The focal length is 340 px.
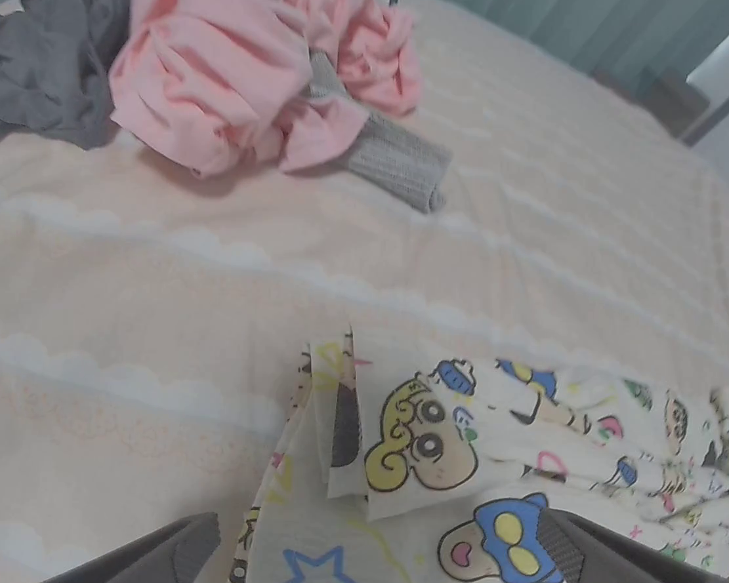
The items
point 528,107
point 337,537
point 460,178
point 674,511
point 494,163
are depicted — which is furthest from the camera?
point 528,107

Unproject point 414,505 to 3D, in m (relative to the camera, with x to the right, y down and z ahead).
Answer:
(0.017, 0.075, 0.103)

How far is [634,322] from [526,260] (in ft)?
0.44

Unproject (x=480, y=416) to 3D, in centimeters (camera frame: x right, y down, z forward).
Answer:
(5.0, 5.3, 13.4)

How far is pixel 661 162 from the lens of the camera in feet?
2.11

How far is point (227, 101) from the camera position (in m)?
0.15

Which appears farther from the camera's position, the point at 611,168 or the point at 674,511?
the point at 611,168

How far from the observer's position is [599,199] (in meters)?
0.37

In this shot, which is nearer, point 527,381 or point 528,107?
point 527,381

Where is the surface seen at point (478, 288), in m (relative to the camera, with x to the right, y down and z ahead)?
(0.072, -0.003, 0.211)

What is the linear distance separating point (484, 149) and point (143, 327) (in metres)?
0.32

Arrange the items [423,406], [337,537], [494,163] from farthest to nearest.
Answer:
1. [494,163]
2. [423,406]
3. [337,537]

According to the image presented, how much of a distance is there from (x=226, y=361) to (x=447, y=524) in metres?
0.12

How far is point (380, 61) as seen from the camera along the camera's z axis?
11.07 inches

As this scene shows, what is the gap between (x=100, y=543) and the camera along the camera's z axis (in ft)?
0.28

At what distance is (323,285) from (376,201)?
0.08m

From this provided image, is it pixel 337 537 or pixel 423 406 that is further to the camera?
pixel 423 406

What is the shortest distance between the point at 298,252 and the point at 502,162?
9.53 inches

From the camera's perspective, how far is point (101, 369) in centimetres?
12.2

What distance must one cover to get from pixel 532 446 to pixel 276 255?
15.7 cm

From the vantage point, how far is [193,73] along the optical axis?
5.72 inches

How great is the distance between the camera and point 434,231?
22.6 centimetres

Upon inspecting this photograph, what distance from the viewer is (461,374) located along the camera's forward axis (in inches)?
5.68
